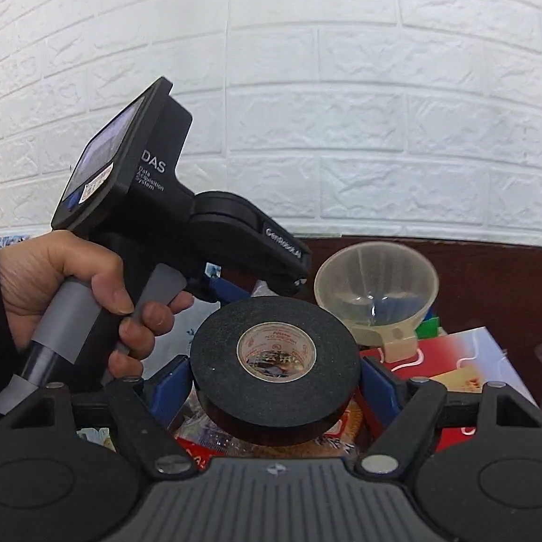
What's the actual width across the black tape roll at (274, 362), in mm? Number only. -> 62
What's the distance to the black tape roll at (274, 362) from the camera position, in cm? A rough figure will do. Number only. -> 13
